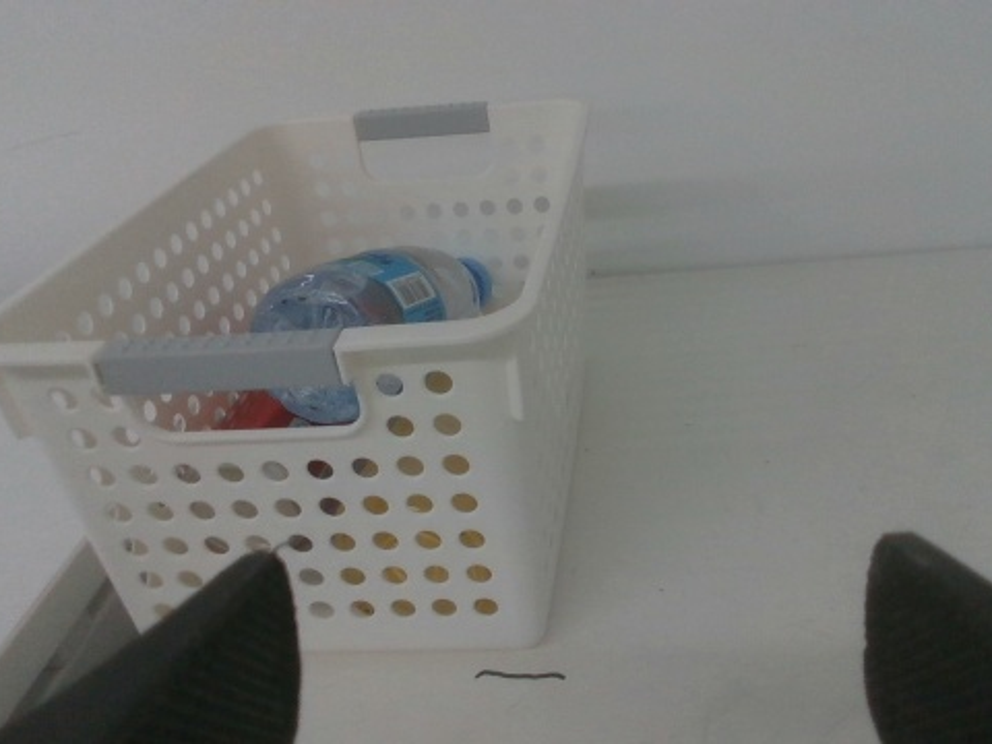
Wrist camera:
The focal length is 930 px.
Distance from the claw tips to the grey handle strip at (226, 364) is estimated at 17.6 cm.
